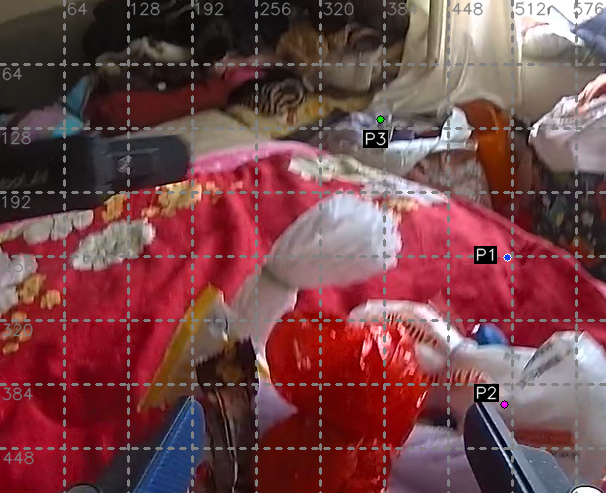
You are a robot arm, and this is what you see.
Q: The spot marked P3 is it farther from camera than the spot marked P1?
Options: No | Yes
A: Yes
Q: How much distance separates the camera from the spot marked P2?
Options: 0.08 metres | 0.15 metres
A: 0.15 metres
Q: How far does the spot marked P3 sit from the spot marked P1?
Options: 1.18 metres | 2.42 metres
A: 1.18 metres
